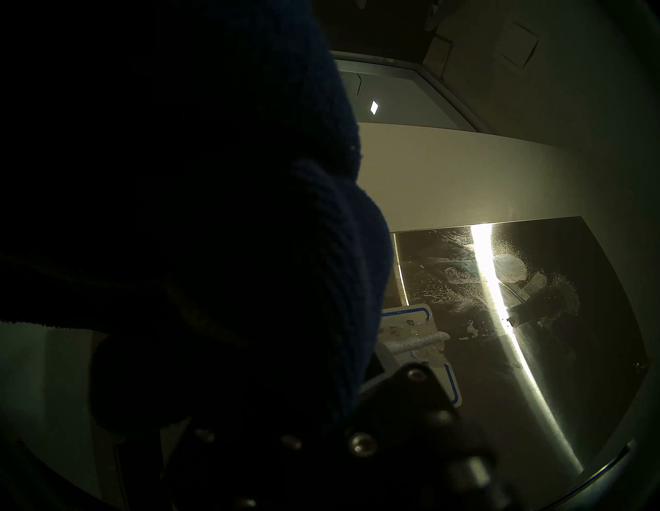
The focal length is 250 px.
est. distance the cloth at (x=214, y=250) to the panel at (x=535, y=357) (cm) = 28.5
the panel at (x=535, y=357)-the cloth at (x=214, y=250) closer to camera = cloth
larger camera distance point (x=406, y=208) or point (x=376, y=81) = point (x=376, y=81)
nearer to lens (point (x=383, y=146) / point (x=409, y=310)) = point (x=409, y=310)
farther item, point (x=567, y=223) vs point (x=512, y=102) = point (x=512, y=102)
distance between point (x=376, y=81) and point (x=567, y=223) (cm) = 299.9
